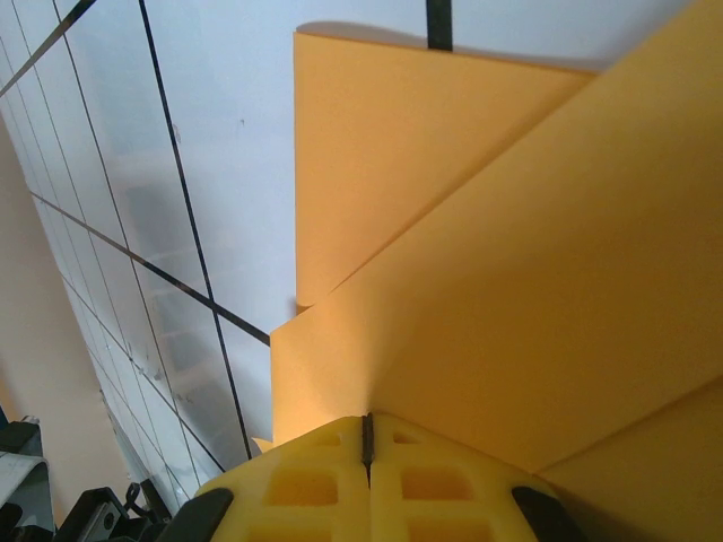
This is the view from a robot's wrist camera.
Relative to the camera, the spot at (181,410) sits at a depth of 24.7 cm.
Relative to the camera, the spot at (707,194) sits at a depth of 3.9 cm.
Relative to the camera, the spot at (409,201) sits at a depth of 6.7 cm.
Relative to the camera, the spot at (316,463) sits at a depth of 7.0 cm.
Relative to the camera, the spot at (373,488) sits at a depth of 6.2 cm.
